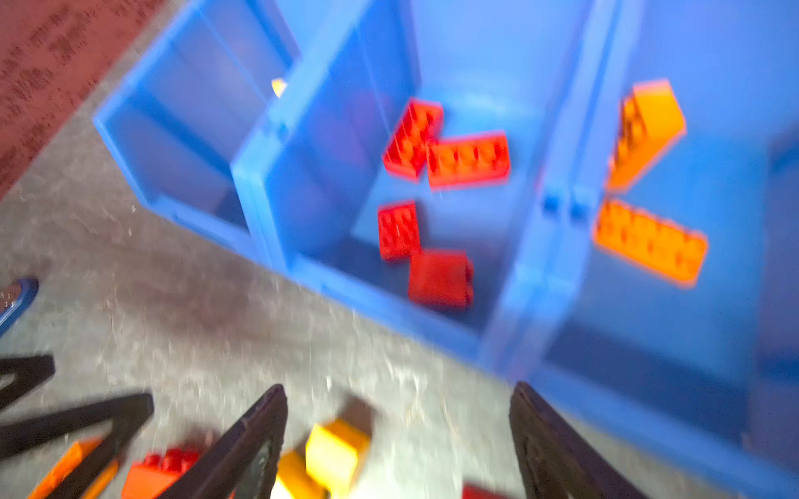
To get the red lego at x=420, y=125 to the yellow lego at x=337, y=448, which way does it have to go in the frame: down or up? -> down
Determine whether the yellow lego at x=337, y=448 lies to the left or right of the gripper fingers in image coordinates. -> left
Which way does the yellow lego at x=337, y=448 need to move relative to the camera to reach the red lego at x=420, y=125, farther or closer? -> farther
in the photo, which way should the gripper shift sideways to get out of the way of the red lego at x=420, y=125? -> left
